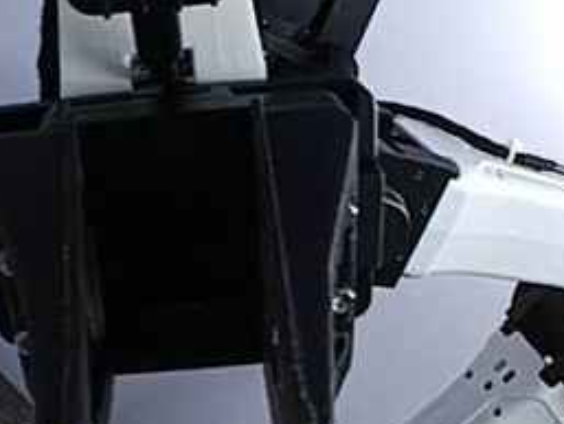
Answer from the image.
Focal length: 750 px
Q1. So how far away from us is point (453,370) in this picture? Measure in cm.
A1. Roughly 71.5cm from the viewpoint.

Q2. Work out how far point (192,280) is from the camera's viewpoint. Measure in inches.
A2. The depth is 7.1in.

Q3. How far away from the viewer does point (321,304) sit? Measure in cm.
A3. Around 12.6cm.

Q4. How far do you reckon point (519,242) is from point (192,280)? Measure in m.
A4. Looks like 0.211m.

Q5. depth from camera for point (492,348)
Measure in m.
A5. It's 0.470m away.

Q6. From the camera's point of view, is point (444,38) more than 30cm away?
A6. Yes

